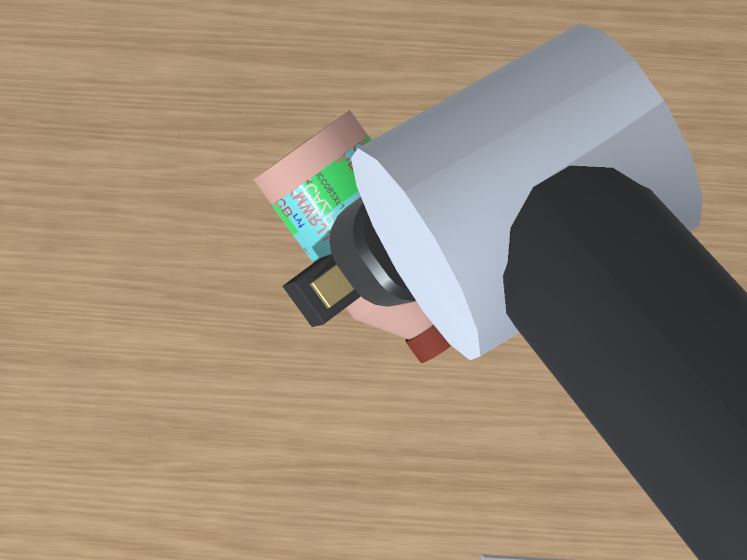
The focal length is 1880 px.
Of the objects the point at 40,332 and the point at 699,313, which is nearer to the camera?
the point at 699,313

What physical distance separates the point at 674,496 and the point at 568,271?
0.286 feet

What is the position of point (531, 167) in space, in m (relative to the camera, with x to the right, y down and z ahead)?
(0.054, -0.039, 0.644)

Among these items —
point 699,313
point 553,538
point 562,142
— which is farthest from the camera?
point 553,538

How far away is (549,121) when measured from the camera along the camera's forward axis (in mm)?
650

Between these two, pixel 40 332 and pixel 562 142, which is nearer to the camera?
pixel 562 142

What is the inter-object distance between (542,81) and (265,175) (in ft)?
0.841

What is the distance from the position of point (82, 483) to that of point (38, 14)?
0.519 meters

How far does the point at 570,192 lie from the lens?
63.7cm

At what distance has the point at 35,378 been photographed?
1896mm

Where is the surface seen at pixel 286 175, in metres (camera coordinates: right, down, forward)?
(-0.041, -0.049, 0.885)

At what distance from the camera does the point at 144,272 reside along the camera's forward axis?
1933 millimetres

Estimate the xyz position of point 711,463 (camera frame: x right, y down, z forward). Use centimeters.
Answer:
(10.2, 5.5, 56.3)

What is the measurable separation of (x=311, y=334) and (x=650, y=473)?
1336mm

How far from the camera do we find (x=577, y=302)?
2.014 ft

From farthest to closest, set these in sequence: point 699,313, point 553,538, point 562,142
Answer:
1. point 553,538
2. point 562,142
3. point 699,313

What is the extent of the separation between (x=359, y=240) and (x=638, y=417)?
0.788ft

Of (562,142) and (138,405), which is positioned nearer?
(562,142)

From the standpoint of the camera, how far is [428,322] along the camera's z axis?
0.903 metres

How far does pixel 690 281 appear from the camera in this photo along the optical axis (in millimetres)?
605

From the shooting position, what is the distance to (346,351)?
1.910 metres

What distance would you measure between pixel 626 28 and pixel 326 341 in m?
0.478

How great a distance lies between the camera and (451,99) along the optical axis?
0.674 meters
